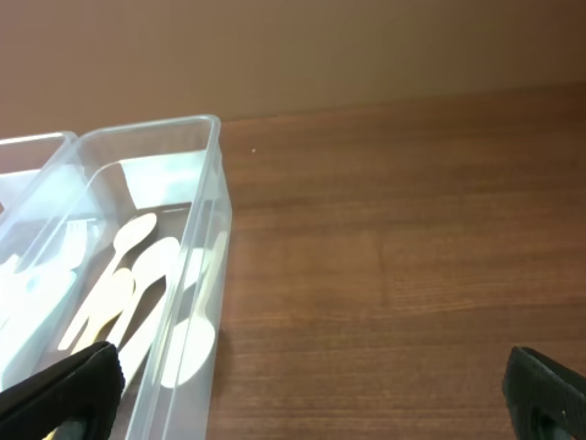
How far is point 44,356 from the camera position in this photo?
292mm

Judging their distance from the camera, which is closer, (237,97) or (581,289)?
(581,289)

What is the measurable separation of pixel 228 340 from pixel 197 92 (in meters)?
0.407

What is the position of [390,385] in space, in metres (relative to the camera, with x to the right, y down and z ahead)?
(0.060, 0.102, 0.242)

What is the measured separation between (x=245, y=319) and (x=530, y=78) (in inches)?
21.18

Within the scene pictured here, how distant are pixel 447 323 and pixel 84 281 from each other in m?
0.297

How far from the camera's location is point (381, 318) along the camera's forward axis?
0.282 meters

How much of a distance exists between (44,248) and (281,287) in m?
0.208

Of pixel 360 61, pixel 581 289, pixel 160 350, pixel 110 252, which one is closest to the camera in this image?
pixel 160 350

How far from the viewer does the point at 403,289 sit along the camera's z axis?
30.0 centimetres

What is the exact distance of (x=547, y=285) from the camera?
0.284 m

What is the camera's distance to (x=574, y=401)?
0.225 feet

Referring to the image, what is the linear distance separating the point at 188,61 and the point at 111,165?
23.0 centimetres

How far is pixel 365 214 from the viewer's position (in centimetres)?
37.7

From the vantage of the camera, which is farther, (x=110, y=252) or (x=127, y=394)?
(x=110, y=252)

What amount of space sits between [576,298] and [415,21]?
1.308ft

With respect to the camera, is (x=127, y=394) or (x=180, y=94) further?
(x=180, y=94)

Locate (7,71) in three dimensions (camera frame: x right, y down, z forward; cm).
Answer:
(-39.2, -20.4, 56.0)

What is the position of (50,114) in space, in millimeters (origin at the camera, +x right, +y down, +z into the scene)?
(-358, -156, 599)

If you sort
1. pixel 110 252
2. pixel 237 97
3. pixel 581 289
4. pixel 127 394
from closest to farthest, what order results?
pixel 127 394 → pixel 581 289 → pixel 110 252 → pixel 237 97

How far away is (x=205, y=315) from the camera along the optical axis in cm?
29.1

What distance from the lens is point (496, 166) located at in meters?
0.414

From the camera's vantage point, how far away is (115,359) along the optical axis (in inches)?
3.75
